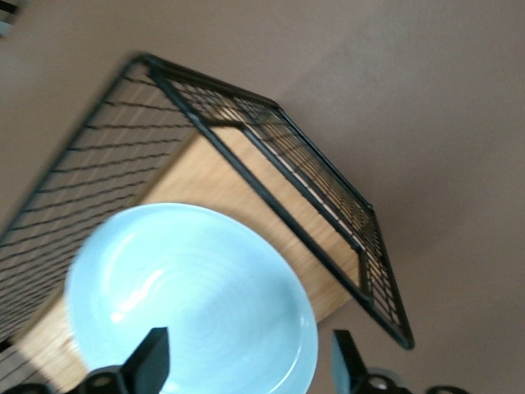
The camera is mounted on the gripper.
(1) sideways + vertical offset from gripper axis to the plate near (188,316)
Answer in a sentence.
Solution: The alignment correction needed for the plate near (188,316) in the end effector's frame is 2.0 inches left and 0.8 inches down.
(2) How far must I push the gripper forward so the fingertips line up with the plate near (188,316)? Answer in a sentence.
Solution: The axial distance from the jaws to the plate near (188,316) is 3.3 inches.
